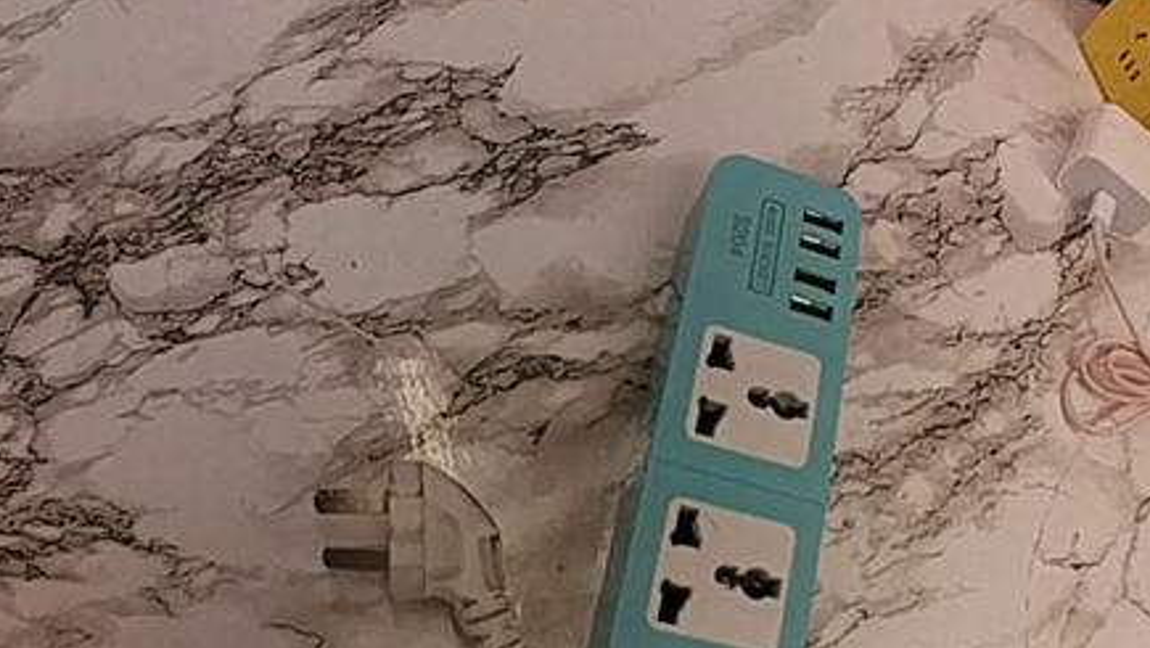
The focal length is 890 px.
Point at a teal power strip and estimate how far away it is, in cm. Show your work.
Position in the image: (723, 517)
Edge pixels: (654, 420), (833, 454)
Apparent span = √((833 − 654)² + (454 − 420)²) = 182 px
Real span ≈ 4.9 cm
Distance = focal length × real span ÷ apparent span = 890 × 4.9 ÷ 182 = 24.0 cm
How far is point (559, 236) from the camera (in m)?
0.28
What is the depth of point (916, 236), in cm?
31.0
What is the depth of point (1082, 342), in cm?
31.4
